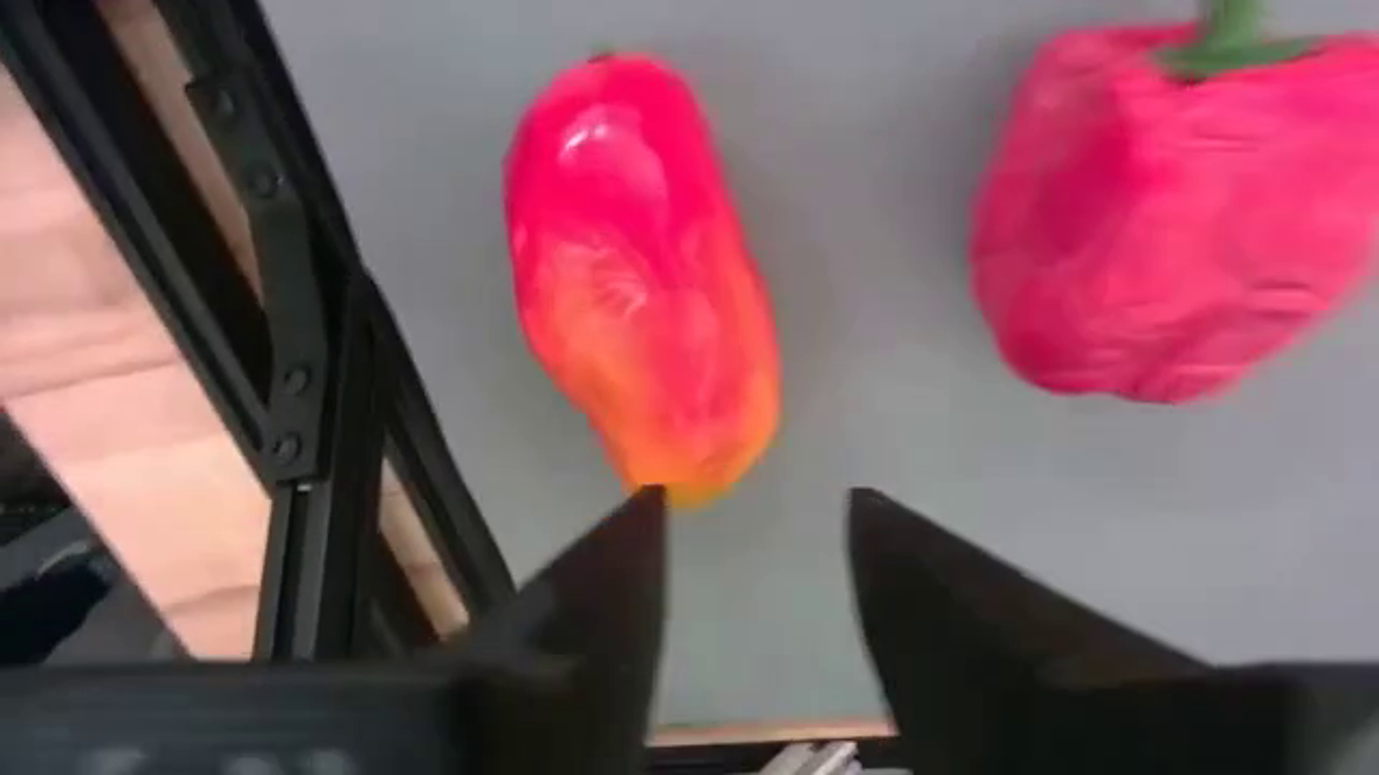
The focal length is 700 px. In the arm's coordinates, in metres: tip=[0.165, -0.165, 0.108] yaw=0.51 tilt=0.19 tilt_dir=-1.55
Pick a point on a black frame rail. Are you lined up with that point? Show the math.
Black frame rail: at (326, 410)
Where the gripper would land: (763, 357)
Error right in the image ≈ -0.114 m
Error up in the image ≈ -0.024 m
Image right, in the arm's axes = (cos(yaw), sin(yaw)) = (cos(0.51), sin(0.51)) = (0.873, 0.488)
Image up, in the arm's axes = (-sin(yaw), cos(yaw)) = (-0.488, 0.873)
Move = error right * image right + error up * image up = -0.114 * (0.873, 0.488) + (-0.024) * (-0.488, 0.873) = (-0.088, -0.077) m
Goal = tip + move = (0.165, -0.165) + (-0.088, -0.077) = (0.077, -0.242) m
Distance to move = sqrt((-0.088)^2 + (-0.077)^2) = 0.117 m
Lined up (within 0.02 m)? 0.117 >= 0.02, so no
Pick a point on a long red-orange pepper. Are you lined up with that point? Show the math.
Long red-orange pepper: at (641, 283)
Where the gripper would land: (763, 357)
Error right in the image ≈ -0.025 m
Error up in the image ≈ 0.020 m
Image right, in the arm's axes = (cos(yaw), sin(yaw)) = (cos(0.51), sin(0.51)) = (0.873, 0.488)
Image up, in the arm's axes = (-sin(yaw), cos(yaw)) = (-0.488, 0.873)
Move = error right * image right + error up * image up = -0.025 * (0.873, 0.488) + 0.020 * (-0.488, 0.873) = (-0.032, 0.005) m
Goal = tip + move = (0.165, -0.165) + (-0.032, 0.005) = (0.133, -0.160) m
Distance to move = sqrt((-0.032)^2 + 0.005^2) = 0.032 m
Lined up (within 0.02 m)? 0.032 >= 0.02, so no
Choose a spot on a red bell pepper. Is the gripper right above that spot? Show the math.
Red bell pepper: at (1164, 216)
Where the gripper would land: (763, 357)
Error right in the image ≈ 0.067 m
Error up in the image ≈ 0.039 m
Image right, in the arm's axes = (cos(yaw), sin(yaw)) = (cos(0.51), sin(0.51)) = (0.873, 0.488)
Image up, in the arm's axes = (-sin(yaw), cos(yaw)) = (-0.488, 0.873)
Move = error right * image right + error up * image up = 0.067 * (0.873, 0.488) + 0.039 * (-0.488, 0.873) = (0.039, 0.067) m
Goal = tip + move = (0.165, -0.165) + (0.039, 0.067) = (0.204, -0.098) m
Distance to move = sqrt(0.039^2 + 0.067^2) = 0.078 m
Lined up (within 0.02 m)? 0.078 >= 0.02, so no
